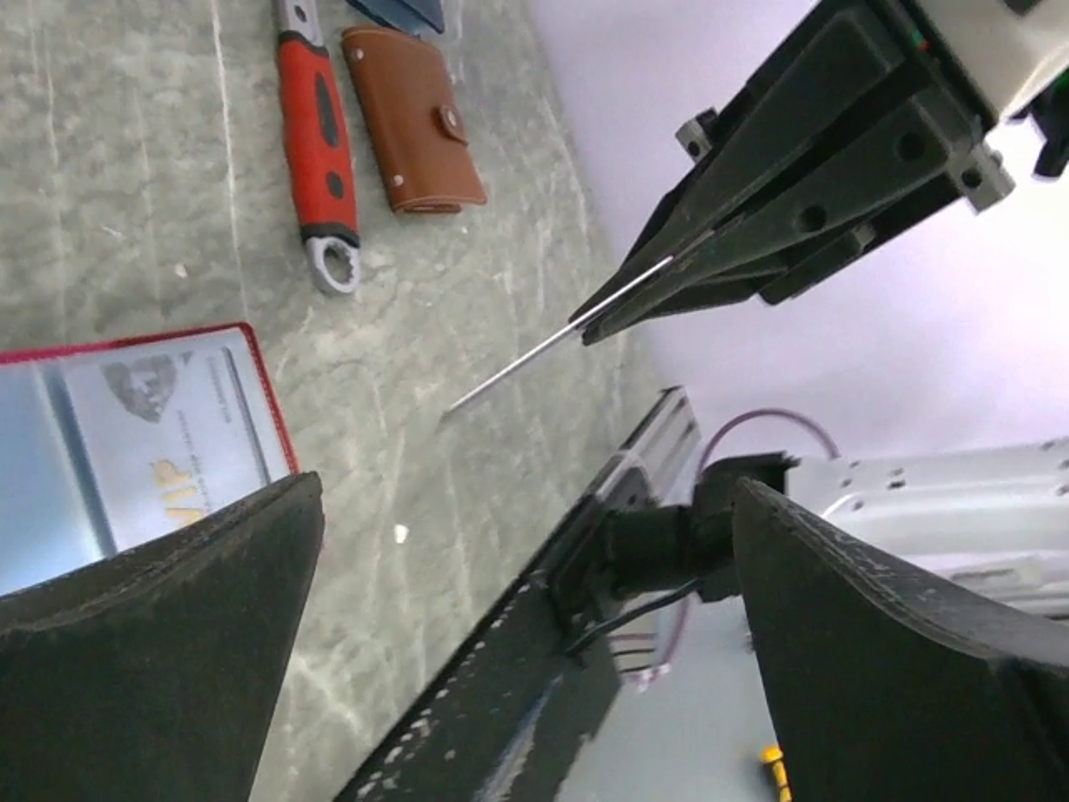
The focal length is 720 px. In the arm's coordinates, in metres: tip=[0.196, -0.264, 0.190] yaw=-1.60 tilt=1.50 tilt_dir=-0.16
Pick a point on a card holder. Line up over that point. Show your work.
Card holder: pixel (15, 451)
Spot straight below the gripper: (66, 603)
Error right in the picture ≈ -0.035 m
Error up in the picture ≈ 0.035 m
Picture right, in the arm's axes = (cos(yaw), sin(yaw)) = (cos(-1.60), sin(-1.60)) = (-0.029, -1.000)
Picture up, in the arm's axes = (-sin(yaw), cos(yaw)) = (1.000, -0.029)
Move = error right × picture right + error up × picture up = -0.035 × (-0.029, -1.000) + 0.035 × (1.000, -0.029) = (0.036, 0.034) m
New position = tip + move = (0.196, -0.264) + (0.036, 0.034) = (0.232, -0.230) m
Length of the move = √(0.036² + 0.034²) = 0.050 m
Lined up to begin with (within 0.02 m)? 0.050 ≥ 0.02, so no
